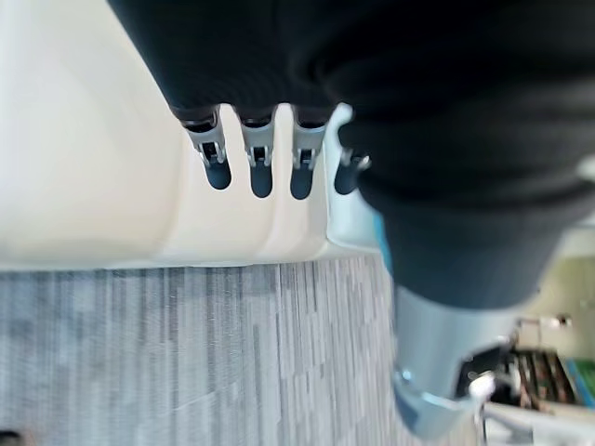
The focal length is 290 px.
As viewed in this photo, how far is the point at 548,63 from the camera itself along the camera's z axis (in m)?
0.042

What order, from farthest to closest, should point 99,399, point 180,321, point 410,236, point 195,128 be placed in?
1. point 180,321
2. point 99,399
3. point 195,128
4. point 410,236

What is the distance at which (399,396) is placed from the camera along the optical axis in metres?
0.088

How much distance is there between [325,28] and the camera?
0.051 meters

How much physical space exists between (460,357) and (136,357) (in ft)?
2.271

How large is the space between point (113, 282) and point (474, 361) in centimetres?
65.5

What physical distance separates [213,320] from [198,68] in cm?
76.4

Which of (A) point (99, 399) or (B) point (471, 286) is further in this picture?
(A) point (99, 399)

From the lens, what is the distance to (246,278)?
858 mm

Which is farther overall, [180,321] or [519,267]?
[180,321]

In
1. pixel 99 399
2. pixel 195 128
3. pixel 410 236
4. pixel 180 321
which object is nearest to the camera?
pixel 410 236

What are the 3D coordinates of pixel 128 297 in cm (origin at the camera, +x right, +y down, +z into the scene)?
(-35.4, 11.9, 59.9)

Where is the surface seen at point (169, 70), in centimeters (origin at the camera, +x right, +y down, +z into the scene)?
(-3.3, -4.2, 7.2)

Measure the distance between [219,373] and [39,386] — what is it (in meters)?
0.380

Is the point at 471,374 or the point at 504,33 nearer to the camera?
the point at 504,33

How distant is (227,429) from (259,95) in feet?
3.004

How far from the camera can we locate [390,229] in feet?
0.217

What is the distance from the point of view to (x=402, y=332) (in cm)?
7.7

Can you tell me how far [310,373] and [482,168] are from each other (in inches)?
46.43

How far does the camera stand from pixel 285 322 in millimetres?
997

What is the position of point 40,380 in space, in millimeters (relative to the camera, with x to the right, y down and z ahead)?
(-431, 233, 479)

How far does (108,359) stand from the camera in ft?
1.846

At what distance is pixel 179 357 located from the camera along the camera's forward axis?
0.683 metres
